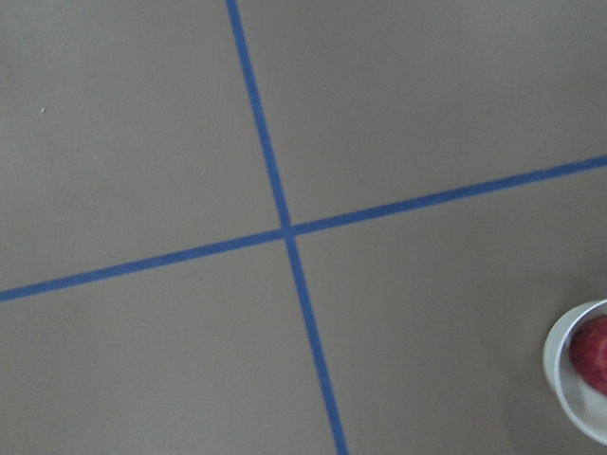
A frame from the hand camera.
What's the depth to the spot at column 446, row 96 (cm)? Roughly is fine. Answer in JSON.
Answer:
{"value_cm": 39}
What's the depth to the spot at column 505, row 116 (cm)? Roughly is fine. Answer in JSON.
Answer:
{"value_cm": 39}
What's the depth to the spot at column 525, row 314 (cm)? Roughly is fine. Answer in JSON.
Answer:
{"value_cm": 38}
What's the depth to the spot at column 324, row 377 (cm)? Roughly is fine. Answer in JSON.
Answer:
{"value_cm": 39}
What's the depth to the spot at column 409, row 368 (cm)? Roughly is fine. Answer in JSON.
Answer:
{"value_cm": 39}
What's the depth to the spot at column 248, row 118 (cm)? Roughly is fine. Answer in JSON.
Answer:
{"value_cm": 41}
